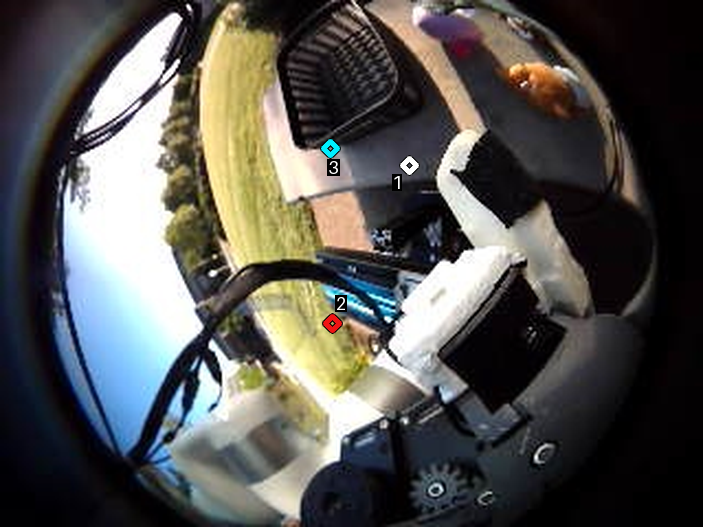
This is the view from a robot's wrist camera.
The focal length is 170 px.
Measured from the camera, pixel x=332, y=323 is 2362 millimeters away.
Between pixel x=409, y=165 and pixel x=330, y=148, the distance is 267 millimeters.
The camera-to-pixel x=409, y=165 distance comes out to 341 millimeters.
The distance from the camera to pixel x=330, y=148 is 460 millimeters.
